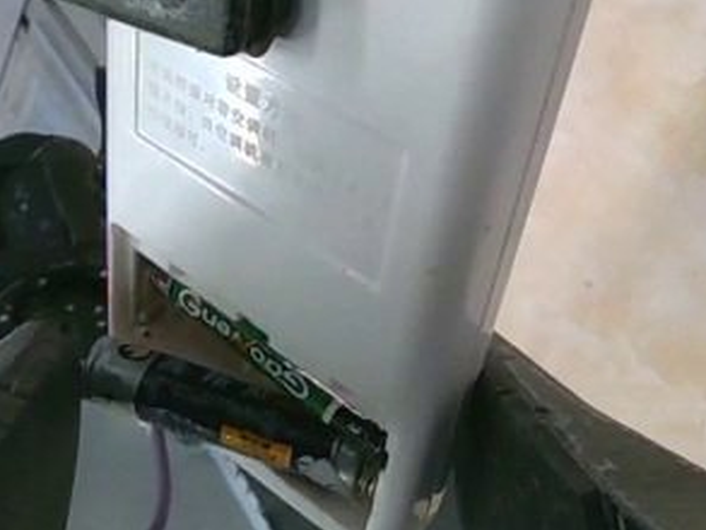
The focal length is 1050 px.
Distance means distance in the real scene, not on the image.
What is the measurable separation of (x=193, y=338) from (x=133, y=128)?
0.033 meters

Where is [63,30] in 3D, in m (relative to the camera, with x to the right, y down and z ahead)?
(-0.189, -0.153, 0.662)

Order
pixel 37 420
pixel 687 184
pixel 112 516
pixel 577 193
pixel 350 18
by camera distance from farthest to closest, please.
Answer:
pixel 112 516 → pixel 577 193 → pixel 687 184 → pixel 37 420 → pixel 350 18

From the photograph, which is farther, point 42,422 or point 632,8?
point 632,8

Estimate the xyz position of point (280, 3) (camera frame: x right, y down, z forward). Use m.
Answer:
(-0.007, -0.024, 0.096)

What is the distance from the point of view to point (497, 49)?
8.7cm

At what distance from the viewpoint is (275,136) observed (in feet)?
0.353

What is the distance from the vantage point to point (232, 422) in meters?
0.138

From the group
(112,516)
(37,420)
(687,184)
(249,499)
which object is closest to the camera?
(37,420)

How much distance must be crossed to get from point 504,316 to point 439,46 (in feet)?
1.037

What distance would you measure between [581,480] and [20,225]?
0.351 m

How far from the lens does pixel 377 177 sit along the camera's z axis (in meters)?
0.101

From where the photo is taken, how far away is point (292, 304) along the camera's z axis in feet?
0.388

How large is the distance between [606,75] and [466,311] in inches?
10.89

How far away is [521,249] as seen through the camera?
392mm

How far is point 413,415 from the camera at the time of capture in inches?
4.54

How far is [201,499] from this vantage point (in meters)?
0.539

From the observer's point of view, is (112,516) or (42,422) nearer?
(42,422)

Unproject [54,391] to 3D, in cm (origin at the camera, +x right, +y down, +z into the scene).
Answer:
(-3.6, 1.5, 12.4)

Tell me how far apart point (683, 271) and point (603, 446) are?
10.23 inches

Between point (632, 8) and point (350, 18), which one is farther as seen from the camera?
point (632, 8)

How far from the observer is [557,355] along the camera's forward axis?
1.254ft

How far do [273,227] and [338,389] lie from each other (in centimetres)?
2.0
